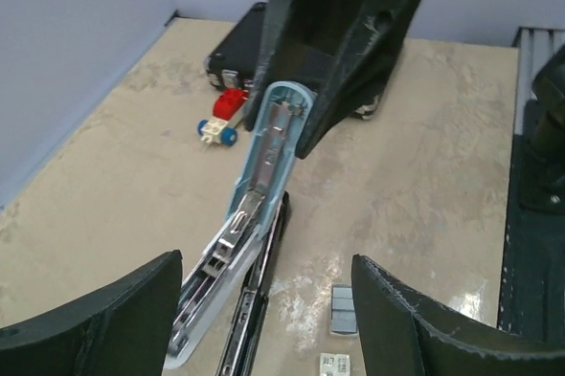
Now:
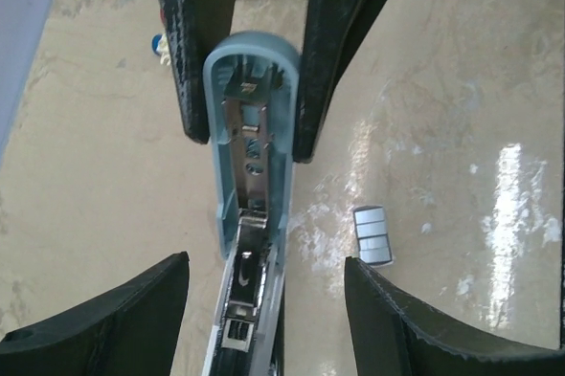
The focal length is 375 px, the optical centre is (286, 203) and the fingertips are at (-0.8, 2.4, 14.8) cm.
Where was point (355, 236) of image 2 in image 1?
[330, 308]
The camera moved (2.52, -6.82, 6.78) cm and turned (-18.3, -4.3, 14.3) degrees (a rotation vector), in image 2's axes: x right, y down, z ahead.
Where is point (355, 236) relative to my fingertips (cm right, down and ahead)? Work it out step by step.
Match in image 1: (330, 308)
Lens distortion: small
Corrected for the turn = (330, 308) rotated by (18.3, 4.3, -14.3) degrees = (366, 170)
Disparity in y = 170 − 236 = -66 px
Pixels from centre = 170 − 203 = -33 px
Depth = (focal length × move down − pixels from centre × move ahead) ÷ disparity = (375 × (-6.82) − (-33) × 6.78) ÷ (-66) = (-2557.5 − (-223.74)) ÷ (-66) = -2333.76 ÷ (-66) = 35.4 cm
Right of the camera = (x − centre x) × depth ÷ focal length = (355 − 286) × 35.4 ÷ 375 = 6.5 cm
Down from the camera = (y − centre y) × depth ÷ focal length = (236 − 203) × 35.4 ÷ 375 = 3.1 cm
From the fingertips = (right, down, depth) − fingertips = (6.5, 3.1, 35.4) − (-0.8, 2.4, 14.8) = (7.3, 0.7, 20.6) cm
Between the fingers? no
